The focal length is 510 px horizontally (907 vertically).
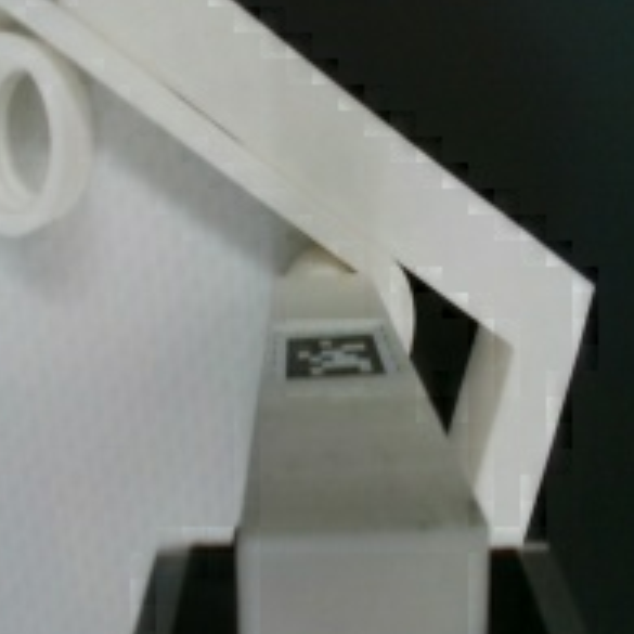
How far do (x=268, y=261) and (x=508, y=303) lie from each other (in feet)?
0.269

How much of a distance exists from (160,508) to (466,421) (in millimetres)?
115

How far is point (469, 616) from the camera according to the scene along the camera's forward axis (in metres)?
0.067

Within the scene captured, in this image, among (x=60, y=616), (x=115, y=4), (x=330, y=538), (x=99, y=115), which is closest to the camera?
(x=330, y=538)

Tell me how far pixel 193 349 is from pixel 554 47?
14.2 centimetres

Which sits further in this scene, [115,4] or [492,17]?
[492,17]

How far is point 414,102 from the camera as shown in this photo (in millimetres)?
181

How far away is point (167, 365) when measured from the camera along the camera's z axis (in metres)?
0.189

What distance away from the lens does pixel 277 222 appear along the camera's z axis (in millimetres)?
184

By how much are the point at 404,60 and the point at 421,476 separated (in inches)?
4.96

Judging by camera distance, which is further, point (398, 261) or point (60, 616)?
point (60, 616)

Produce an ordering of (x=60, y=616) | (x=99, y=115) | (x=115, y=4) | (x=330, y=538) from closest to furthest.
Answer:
(x=330, y=538)
(x=115, y=4)
(x=99, y=115)
(x=60, y=616)

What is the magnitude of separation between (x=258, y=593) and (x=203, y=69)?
11.0 cm

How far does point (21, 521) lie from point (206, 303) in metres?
0.085

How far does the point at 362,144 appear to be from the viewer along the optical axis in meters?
0.156

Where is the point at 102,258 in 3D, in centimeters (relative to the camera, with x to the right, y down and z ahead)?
(-7.6, -1.2, 18.3)

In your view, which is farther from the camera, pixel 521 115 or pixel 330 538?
pixel 521 115

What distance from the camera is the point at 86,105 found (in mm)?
170

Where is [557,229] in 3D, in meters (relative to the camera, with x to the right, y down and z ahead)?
(0.088, -0.018, 0.188)

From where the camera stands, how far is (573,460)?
0.652 ft

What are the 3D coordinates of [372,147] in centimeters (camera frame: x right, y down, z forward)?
(1.7, -2.9, 15.6)

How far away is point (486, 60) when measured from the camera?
18.0 centimetres

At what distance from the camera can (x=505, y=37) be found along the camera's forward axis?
180 mm
